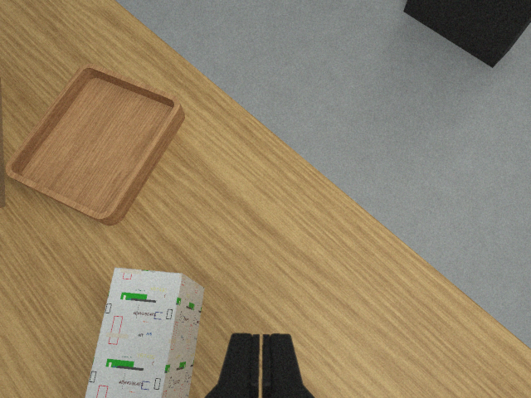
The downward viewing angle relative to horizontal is 69 degrees.
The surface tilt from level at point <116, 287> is 0 degrees.
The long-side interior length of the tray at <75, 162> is 0.168 m.
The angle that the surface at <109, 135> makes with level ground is 0 degrees.
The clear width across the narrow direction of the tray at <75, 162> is 0.144 m.
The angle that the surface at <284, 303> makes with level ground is 0 degrees.
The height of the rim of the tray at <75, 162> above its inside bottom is 0.021 m.
